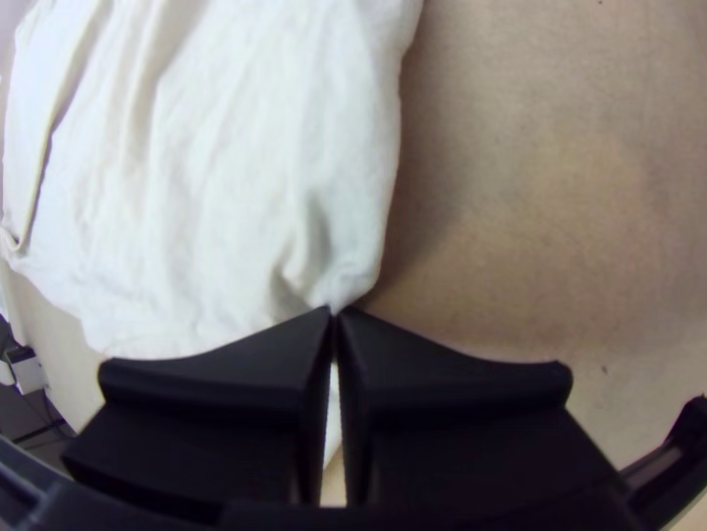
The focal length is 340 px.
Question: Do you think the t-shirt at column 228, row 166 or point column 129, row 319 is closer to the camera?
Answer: the t-shirt at column 228, row 166

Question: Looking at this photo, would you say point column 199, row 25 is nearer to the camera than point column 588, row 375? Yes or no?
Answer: no

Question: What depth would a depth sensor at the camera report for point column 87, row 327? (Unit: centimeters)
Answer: 18.9 centimeters

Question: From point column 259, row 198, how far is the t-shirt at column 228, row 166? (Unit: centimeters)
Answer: 2.0 centimeters

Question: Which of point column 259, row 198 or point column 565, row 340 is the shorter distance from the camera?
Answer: point column 565, row 340

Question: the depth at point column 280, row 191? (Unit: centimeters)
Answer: 11.3 centimeters

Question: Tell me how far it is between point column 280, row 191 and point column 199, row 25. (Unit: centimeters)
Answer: 9.2 centimeters

